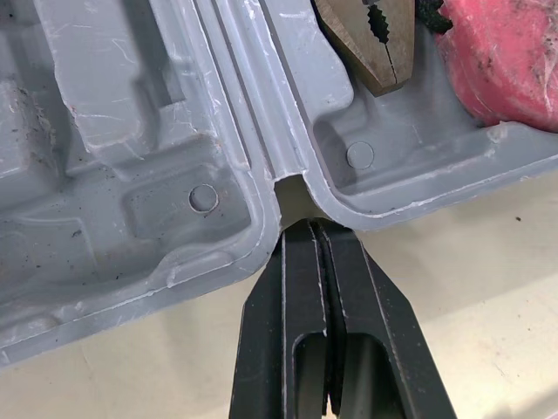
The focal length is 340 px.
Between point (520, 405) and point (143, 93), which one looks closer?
point (143, 93)

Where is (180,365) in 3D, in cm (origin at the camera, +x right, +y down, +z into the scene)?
(-3.0, 4.7, 10.3)

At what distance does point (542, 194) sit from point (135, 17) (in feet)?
0.435

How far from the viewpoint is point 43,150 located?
87mm

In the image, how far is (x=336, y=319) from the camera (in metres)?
0.063

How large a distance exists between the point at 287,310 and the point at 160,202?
0.180ft

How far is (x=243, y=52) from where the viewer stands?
0.277ft

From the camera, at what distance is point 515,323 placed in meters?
0.111

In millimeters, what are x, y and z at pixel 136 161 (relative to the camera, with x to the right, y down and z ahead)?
(-39, -13, 92)

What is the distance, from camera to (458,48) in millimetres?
93

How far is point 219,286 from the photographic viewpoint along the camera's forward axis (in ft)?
0.259

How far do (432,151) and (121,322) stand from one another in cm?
9.6

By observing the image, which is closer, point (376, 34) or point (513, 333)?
point (376, 34)

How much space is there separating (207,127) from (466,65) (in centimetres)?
7.3

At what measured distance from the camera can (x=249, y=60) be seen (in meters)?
0.084

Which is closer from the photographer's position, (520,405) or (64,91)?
(64,91)

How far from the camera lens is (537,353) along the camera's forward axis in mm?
111

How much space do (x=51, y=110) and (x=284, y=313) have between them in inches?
3.33

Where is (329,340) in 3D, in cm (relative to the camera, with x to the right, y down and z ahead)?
(0.9, 2.3, 6.0)

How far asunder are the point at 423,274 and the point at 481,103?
5.3cm

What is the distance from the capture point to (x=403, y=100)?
0.337 feet
